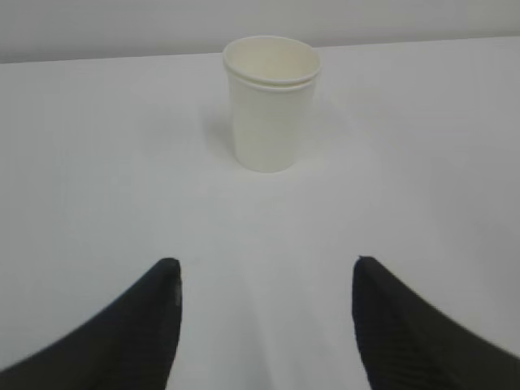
* **estimated width of the cup (centimetres):** 5.9
* **the cup distance from lens (centimetres):** 32.4
* **length estimate for the cup (centimetres):** 10.4
